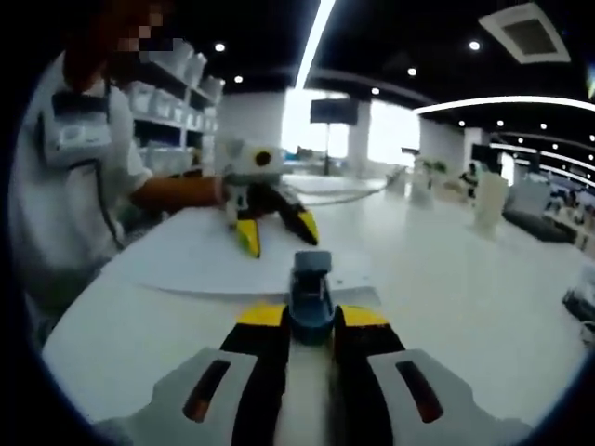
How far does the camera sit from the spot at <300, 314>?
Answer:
0.102 meters
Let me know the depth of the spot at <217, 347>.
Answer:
0.092 meters
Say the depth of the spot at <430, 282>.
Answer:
0.169 meters
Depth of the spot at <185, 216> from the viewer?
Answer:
0.315 meters
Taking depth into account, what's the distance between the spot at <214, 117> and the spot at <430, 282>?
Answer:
3.917 meters
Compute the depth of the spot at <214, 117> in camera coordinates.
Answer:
3.032 meters
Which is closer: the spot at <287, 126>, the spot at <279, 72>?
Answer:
the spot at <279, 72>
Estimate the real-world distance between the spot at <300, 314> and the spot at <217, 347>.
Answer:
0.059 meters
